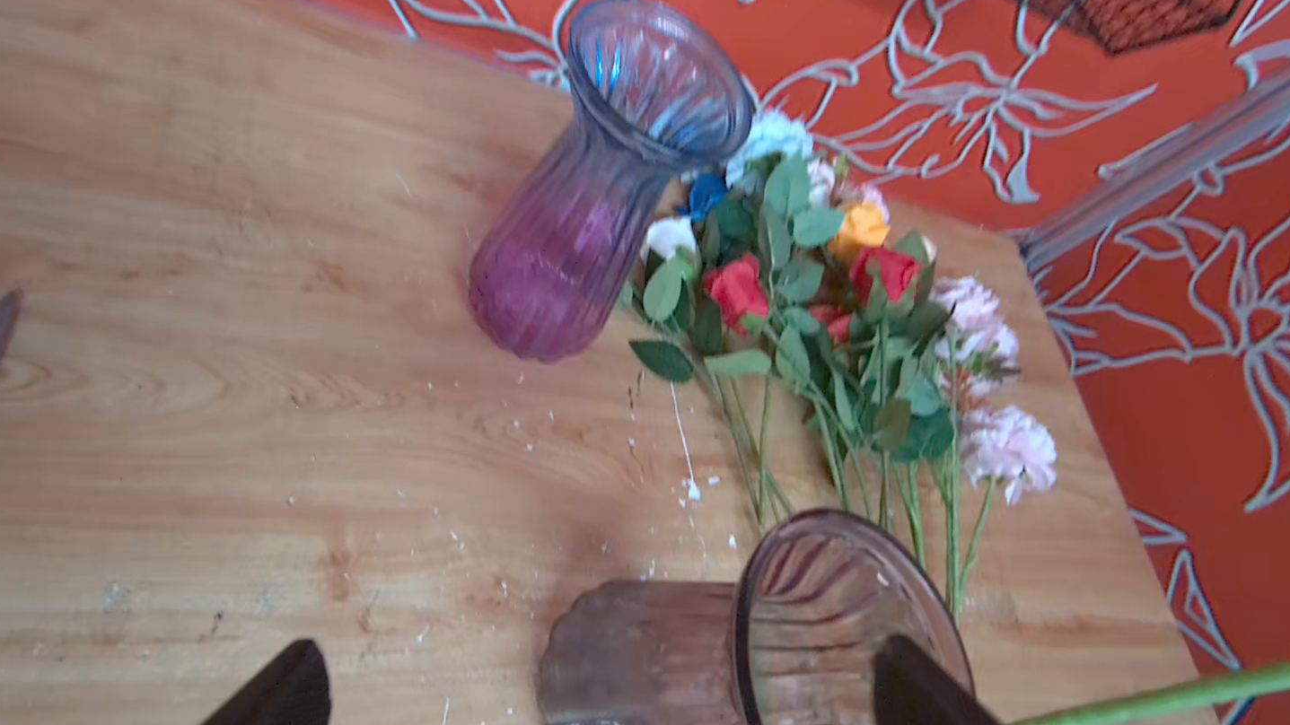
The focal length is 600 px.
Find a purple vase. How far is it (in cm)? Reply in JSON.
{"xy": [657, 88], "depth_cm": 31.0}
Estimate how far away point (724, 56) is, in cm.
32.0
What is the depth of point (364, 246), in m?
0.437
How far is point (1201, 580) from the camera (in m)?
0.647
